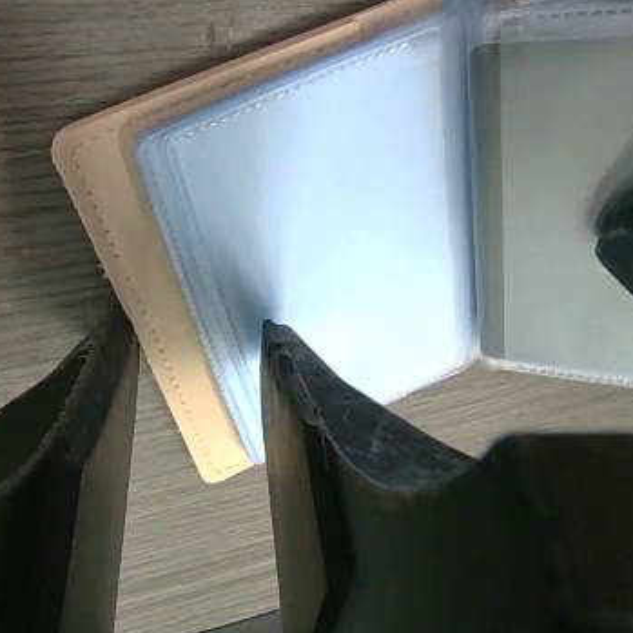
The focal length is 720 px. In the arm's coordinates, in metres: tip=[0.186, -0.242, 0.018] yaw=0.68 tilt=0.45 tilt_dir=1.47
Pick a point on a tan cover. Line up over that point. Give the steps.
Tan cover: pixel (95, 164)
Spot straight below the gripper: (193, 331)
Offset right in the picture ≈ -0.017 m
Offset up in the picture ≈ 0.041 m
Picture right, in the arm's axes = (cos(yaw), sin(yaw)) = (cos(0.68), sin(0.68)) = (0.778, 0.629)
Picture up, in the arm's axes = (-sin(yaw), cos(yaw)) = (-0.629, 0.778)
Move = offset right * picture right + offset up * picture up = -0.017 * (0.778, 0.629) + 0.041 * (-0.629, 0.778) = (-0.039, 0.021) m
New position = tip + move = (0.186, -0.242) + (-0.039, 0.021) = (0.147, -0.221) m
Distance to move = sqrt((-0.039)^2 + 0.021^2) = 0.044 m
Lined up before the move (within 0.02 m)? 0.044 >= 0.02, so no
